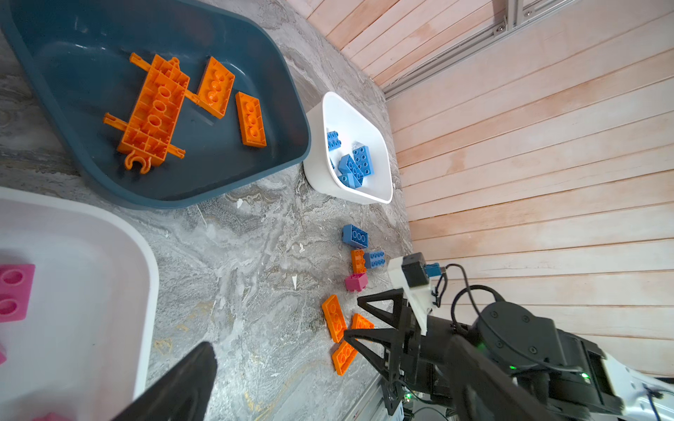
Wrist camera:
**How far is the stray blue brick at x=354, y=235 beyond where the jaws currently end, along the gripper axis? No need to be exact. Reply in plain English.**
Approximately 34 cm.

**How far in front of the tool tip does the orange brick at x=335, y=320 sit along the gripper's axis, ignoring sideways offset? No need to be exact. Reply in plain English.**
Around 22 cm forward.

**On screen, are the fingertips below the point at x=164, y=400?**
No.

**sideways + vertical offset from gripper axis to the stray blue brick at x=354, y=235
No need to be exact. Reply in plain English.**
Move the gripper 5 cm right and 15 cm down.

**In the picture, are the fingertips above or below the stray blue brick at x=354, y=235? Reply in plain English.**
The fingertips appear below the stray blue brick at x=354, y=235 in the picture.

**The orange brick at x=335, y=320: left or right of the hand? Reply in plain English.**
It's right for the orange brick at x=335, y=320.

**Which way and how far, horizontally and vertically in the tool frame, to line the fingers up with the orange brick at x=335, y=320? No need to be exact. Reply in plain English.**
To center the orange brick at x=335, y=320 on the tool axis, the gripper moves 1 cm right and 23 cm down.

